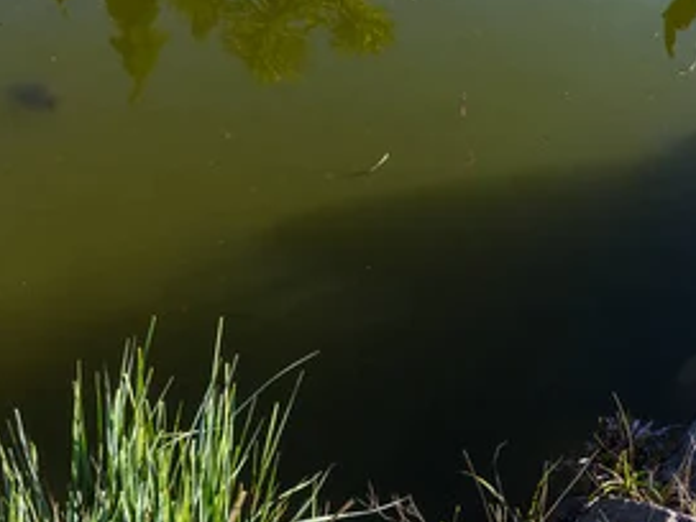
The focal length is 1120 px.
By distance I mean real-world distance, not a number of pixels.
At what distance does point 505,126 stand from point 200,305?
1790mm

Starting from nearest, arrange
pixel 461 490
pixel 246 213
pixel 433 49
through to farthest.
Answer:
pixel 461 490
pixel 246 213
pixel 433 49

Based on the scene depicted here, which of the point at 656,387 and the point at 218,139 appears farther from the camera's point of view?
the point at 218,139

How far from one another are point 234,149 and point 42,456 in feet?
5.96

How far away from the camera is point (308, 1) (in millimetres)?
6177

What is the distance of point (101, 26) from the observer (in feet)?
19.3

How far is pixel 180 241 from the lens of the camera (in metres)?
4.50

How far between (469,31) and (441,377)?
8.37 feet

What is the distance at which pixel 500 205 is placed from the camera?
474 centimetres

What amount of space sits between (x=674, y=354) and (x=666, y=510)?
1.22 meters

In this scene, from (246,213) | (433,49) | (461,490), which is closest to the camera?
(461,490)

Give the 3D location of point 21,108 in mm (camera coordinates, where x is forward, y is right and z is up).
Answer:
(5194, -1499, 704)

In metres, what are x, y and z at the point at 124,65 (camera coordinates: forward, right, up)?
(5.57, -1.11, 0.97)

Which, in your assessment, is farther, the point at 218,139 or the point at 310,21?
the point at 310,21

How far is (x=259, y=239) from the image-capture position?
4505mm

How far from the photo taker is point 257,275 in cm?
434

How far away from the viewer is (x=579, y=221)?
4.67m

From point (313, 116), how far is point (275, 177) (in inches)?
20.8

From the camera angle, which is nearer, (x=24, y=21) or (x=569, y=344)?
(x=569, y=344)

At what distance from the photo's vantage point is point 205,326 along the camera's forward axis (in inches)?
162

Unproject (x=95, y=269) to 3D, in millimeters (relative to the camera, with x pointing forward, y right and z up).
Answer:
(4350, -963, -31)

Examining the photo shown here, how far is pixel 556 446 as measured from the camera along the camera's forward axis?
3.70 metres

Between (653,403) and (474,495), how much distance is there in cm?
77
